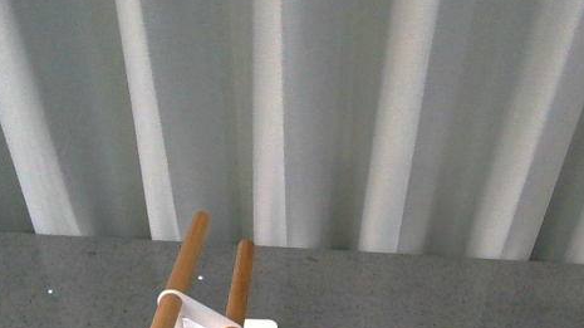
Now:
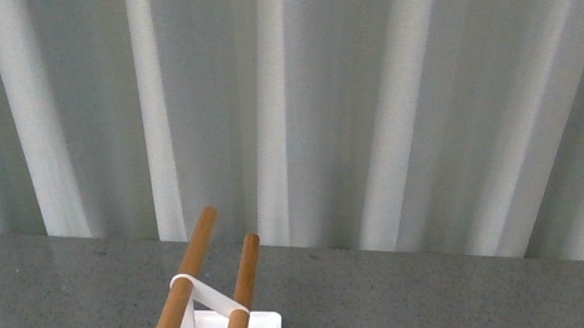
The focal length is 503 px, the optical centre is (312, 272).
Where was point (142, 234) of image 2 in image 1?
[133, 232]
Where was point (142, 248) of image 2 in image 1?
[133, 248]
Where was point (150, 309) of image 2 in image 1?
[140, 315]
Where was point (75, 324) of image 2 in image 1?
out of view
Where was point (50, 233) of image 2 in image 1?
[38, 230]
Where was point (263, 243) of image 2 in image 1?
[258, 244]
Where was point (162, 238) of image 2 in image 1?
[154, 237]
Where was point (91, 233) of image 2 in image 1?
[79, 230]
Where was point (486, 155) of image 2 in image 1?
[493, 154]
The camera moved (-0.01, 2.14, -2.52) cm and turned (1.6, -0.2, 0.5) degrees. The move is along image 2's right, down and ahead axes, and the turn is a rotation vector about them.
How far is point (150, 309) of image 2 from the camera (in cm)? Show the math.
Match in image 1: (140, 315)
Lens distortion: small
Corrected for the turn = (140, 315) rotated by (-1.6, 0.2, -0.5) degrees = (142, 331)
Parallax in y = 331 - 309 = 22 px
Pixels from centre = 331 - 272 = 59 px
Depth = (focal length * move down - pixels from centre * move ahead) / parallax = (503 * 2.14 - 59 * (-2.52)) / 22 = (1076.42 - (-148.68)) / 22 = 1225.1 / 22 = 55.7 cm
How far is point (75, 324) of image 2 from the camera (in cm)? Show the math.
Match in image 1: out of view, so can't triangulate
Estimated depth: about 53.8 cm
